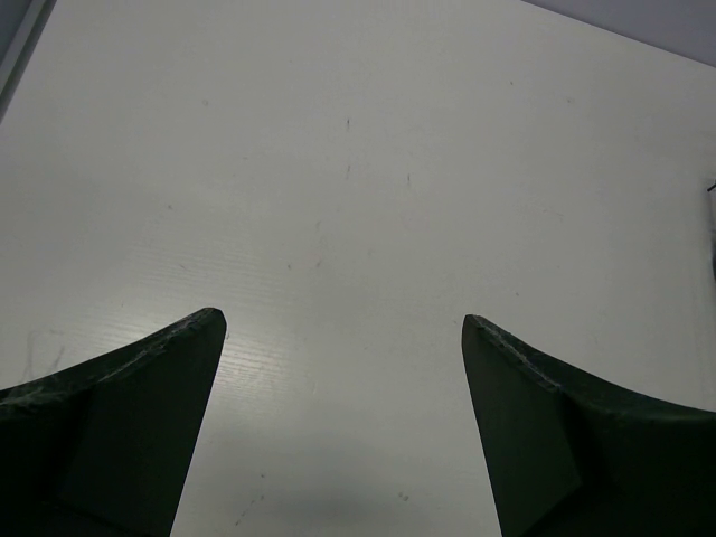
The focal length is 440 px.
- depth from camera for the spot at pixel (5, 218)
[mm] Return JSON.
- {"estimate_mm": 347}
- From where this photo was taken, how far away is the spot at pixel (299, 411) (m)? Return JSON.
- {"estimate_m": 0.360}
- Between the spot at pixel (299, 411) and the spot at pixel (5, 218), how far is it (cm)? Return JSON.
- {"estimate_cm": 28.1}
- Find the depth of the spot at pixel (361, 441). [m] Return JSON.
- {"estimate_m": 0.365}
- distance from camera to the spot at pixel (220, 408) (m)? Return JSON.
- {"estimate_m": 0.346}
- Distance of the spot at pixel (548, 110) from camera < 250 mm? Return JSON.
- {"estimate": false}
